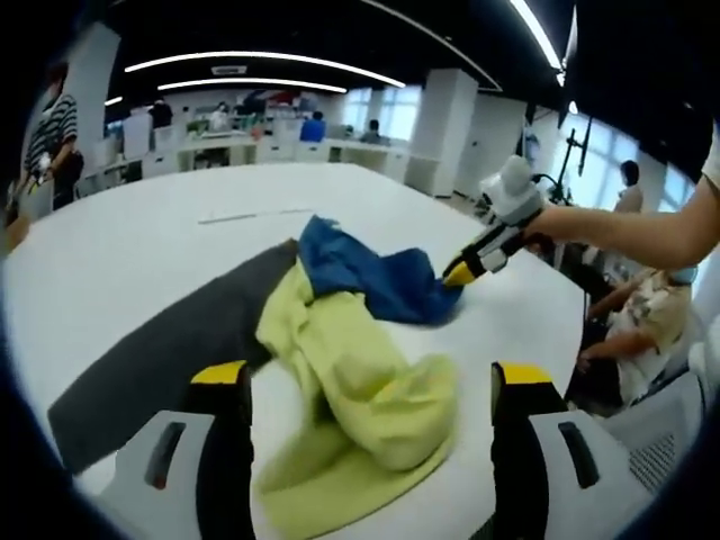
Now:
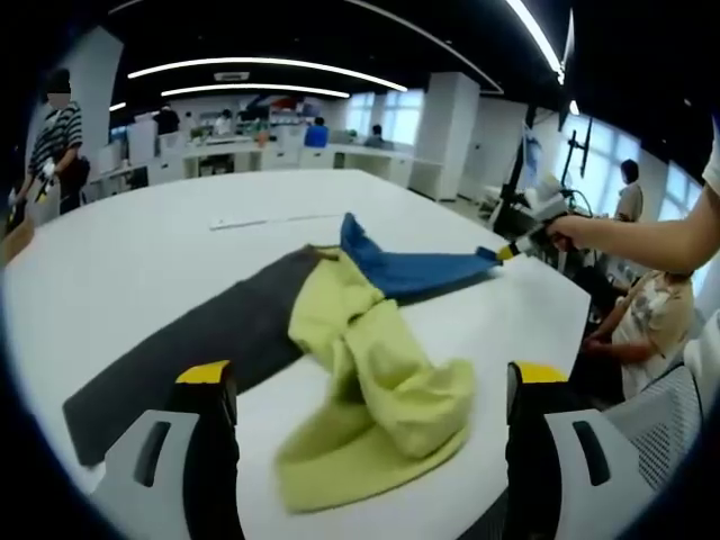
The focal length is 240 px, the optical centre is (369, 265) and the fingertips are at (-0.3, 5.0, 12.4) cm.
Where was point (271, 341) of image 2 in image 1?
[240, 342]
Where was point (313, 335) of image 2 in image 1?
[280, 337]
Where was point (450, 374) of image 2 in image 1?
[428, 375]
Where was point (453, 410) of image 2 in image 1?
[436, 416]
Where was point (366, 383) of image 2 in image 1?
[333, 394]
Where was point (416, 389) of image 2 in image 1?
[395, 399]
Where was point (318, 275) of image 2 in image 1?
[293, 271]
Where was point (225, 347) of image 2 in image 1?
[196, 348]
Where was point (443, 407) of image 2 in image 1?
[426, 415]
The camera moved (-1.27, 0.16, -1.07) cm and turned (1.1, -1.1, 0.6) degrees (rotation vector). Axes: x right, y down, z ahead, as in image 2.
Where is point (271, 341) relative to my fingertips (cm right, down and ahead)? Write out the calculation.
Match in image 1: (240, 342)
Lens distortion: too large to triangulate
Depth by eye ≈ 21.7 cm
Right of the camera ≈ -9.8 cm
Down from the camera ≈ 7.6 cm
From the fingertips = (right, down, depth) - fingertips = (-9.8, 7.6, 21.7) - (-0.3, 5.0, 12.4) = (-9.5, 2.6, 9.3) cm
Would the fingertips close on that exact spot? no
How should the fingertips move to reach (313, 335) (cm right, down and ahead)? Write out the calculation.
Match in image 1: (280, 337)
Lens distortion: too large to triangulate
Depth by eye ≈ 22.7 cm
Right of the camera ≈ -5.7 cm
Down from the camera ≈ 7.1 cm
From the fingertips = (right, down, depth) - fingertips = (-5.7, 7.1, 22.7) - (-0.3, 5.0, 12.4) = (-5.4, 2.1, 10.3) cm
Would the fingertips close on that exact spot? no
